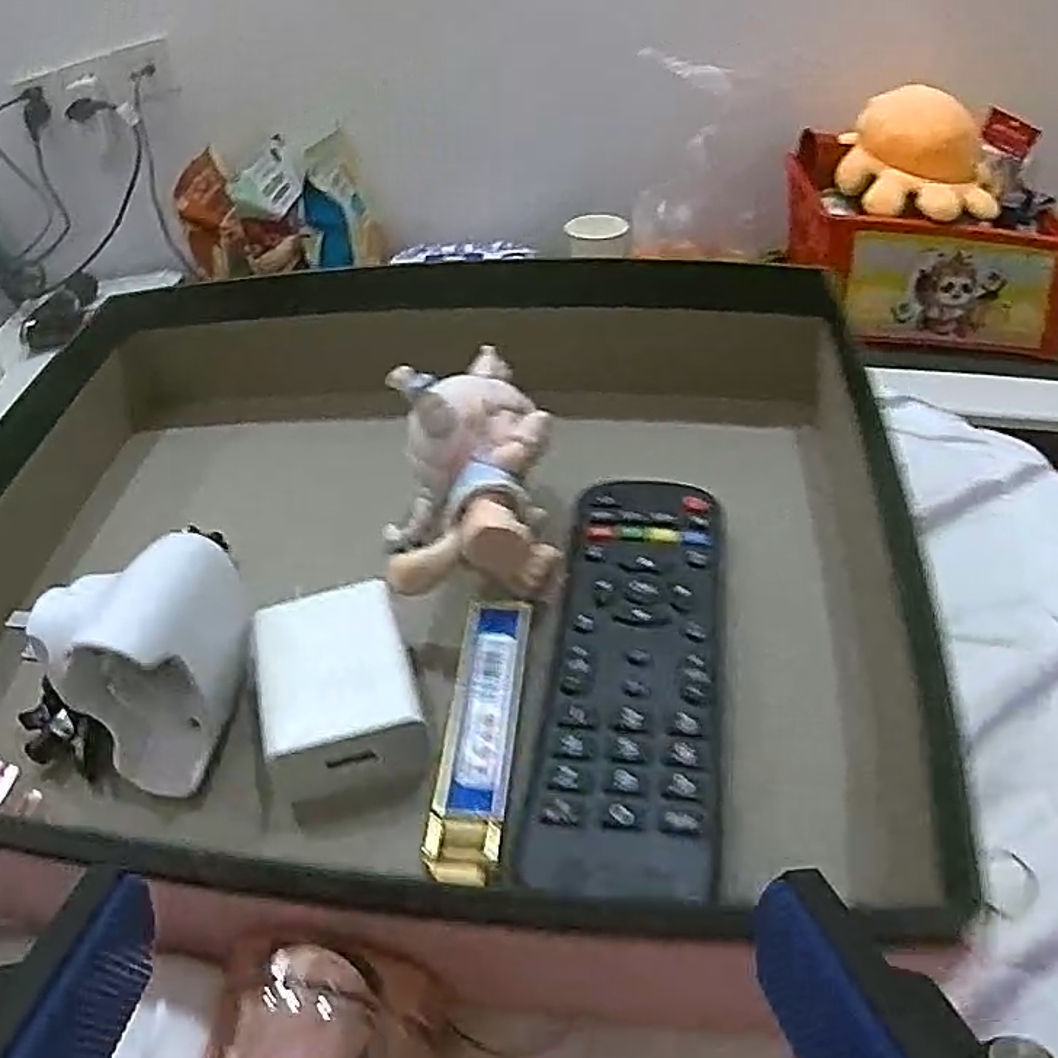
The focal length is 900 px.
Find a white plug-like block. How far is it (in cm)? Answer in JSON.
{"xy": [342, 680], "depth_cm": 22.2}
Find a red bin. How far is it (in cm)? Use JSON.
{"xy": [933, 276], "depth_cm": 81.6}
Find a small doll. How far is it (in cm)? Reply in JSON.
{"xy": [475, 494], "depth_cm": 23.4}
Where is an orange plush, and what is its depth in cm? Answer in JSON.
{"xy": [919, 153], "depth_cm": 75.4}
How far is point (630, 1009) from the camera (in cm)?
16.9
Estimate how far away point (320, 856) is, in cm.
21.4
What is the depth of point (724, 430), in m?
0.304
